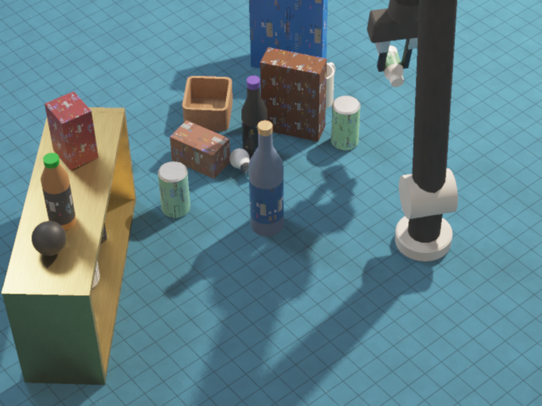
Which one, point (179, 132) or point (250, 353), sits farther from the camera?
point (179, 132)

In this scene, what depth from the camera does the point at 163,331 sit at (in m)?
2.65

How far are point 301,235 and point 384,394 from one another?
1.529 feet

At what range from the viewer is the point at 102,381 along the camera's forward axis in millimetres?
2549

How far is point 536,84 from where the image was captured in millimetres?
3195

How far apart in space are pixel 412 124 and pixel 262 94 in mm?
383

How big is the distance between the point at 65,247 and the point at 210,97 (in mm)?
841

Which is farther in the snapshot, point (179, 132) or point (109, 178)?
point (179, 132)

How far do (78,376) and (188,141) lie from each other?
66.8 centimetres

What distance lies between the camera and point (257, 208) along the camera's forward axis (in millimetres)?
2782

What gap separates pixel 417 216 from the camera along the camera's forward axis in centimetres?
269.1

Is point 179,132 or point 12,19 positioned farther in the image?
point 12,19

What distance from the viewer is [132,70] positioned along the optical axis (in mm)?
3253

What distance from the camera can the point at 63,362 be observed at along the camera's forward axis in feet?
8.23

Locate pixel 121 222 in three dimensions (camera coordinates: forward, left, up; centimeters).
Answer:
(285.6, 33.8, -4.3)

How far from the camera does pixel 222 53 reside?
129.79 inches

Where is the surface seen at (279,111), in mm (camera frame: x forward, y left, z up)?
(3025, -19, 220)
